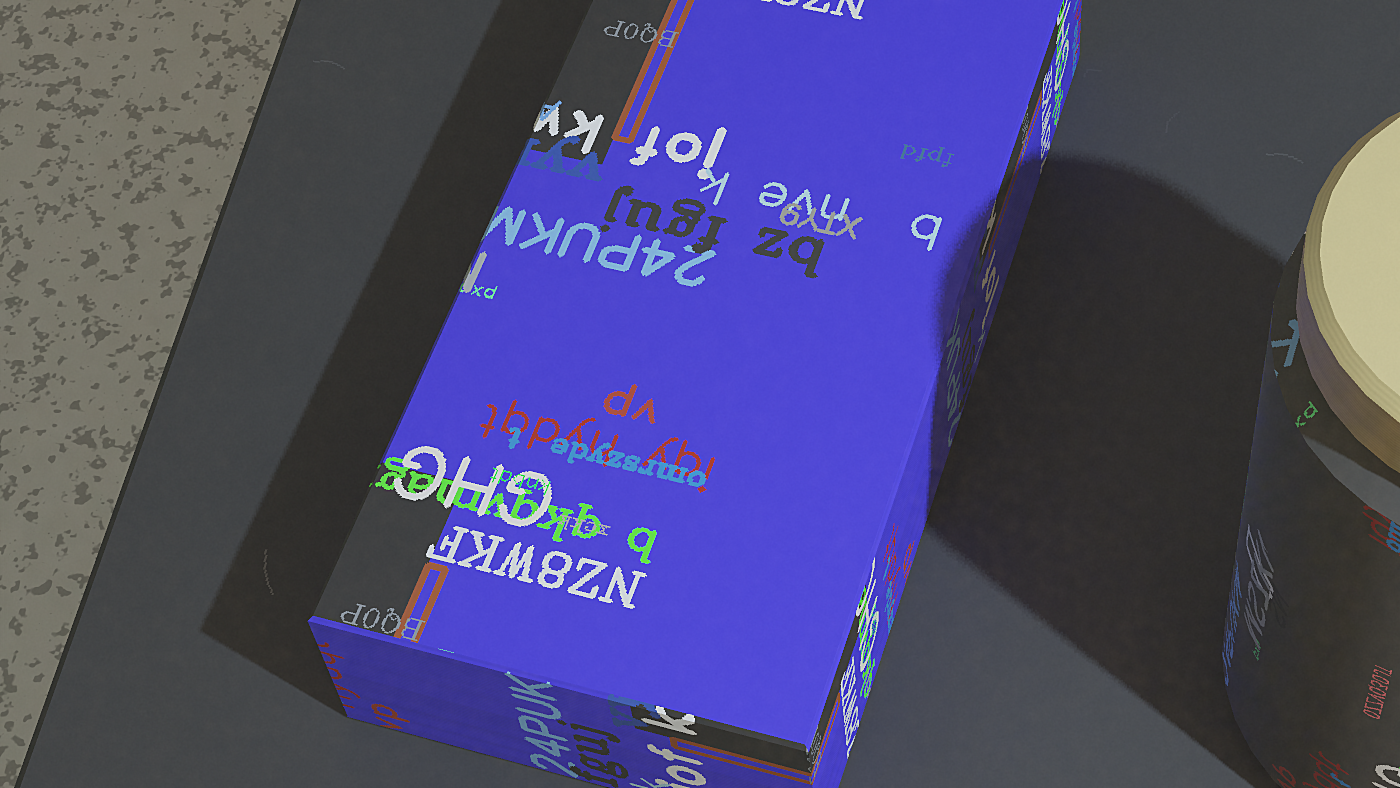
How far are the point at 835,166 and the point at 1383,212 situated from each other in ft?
0.462

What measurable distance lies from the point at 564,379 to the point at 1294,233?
149 mm

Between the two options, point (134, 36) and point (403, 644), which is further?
point (134, 36)

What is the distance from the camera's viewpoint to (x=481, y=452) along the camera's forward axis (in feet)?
1.557

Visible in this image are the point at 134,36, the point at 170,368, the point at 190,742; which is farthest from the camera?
the point at 134,36

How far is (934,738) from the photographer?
47.8 cm

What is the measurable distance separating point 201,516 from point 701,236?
0.109 metres

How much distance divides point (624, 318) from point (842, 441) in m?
0.047

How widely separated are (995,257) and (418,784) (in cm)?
14.3

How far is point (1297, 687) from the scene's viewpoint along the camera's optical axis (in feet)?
1.418

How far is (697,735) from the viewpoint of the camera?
44.7 centimetres

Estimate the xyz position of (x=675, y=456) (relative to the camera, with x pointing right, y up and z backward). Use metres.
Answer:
(-0.004, -0.011, -0.471)

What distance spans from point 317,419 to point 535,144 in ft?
0.224

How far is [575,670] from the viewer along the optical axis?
450mm

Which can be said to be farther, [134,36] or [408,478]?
[134,36]

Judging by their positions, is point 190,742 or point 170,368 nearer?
point 190,742

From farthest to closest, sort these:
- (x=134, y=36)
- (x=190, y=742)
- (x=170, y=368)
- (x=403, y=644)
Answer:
(x=134, y=36)
(x=170, y=368)
(x=190, y=742)
(x=403, y=644)

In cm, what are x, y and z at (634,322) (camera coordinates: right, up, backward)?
(-1.2, 1.3, -48.7)

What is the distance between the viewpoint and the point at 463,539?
1.526 feet

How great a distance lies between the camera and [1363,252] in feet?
1.239

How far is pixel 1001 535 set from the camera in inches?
19.66

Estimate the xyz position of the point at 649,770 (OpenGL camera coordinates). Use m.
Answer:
(-0.009, -0.064, -0.465)

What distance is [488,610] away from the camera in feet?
1.500
